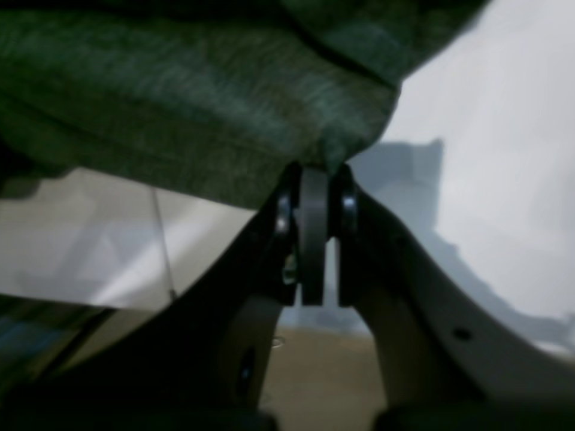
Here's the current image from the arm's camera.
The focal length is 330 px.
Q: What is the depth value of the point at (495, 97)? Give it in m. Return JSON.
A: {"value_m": 0.103}
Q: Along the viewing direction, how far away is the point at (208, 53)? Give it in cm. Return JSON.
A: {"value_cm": 11.8}
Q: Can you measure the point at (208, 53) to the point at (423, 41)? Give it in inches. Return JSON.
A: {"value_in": 2.9}
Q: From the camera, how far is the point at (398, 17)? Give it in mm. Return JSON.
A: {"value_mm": 100}
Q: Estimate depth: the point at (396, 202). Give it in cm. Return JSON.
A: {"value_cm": 12.5}
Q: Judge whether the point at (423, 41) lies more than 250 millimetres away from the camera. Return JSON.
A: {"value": false}
